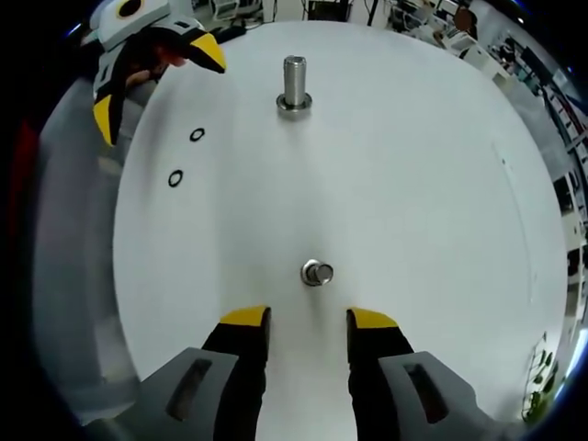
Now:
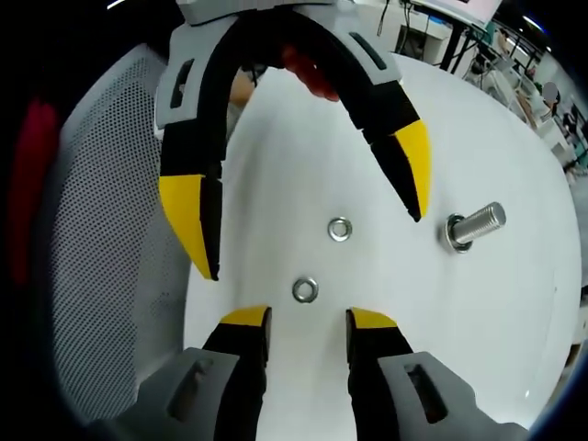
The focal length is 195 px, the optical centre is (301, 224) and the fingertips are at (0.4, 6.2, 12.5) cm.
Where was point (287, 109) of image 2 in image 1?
[180, 84]
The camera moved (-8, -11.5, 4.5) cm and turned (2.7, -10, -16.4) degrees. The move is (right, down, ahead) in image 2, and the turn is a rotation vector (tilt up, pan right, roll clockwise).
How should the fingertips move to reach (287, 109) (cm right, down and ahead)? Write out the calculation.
Same point in image 1: (180, 84)
Lens distortion: too large to triangulate
Estimated depth ≈ 20.1 cm
Right of the camera ≈ -1.7 cm
Down from the camera ≈ -13.5 cm
Offset = (right, down, depth) - fingertips = (-1.7, -13.5, 20.1) - (0.4, 6.2, 12.5) = (-2.1, -19.7, 7.6) cm
Would the fingertips close on that exact spot? no
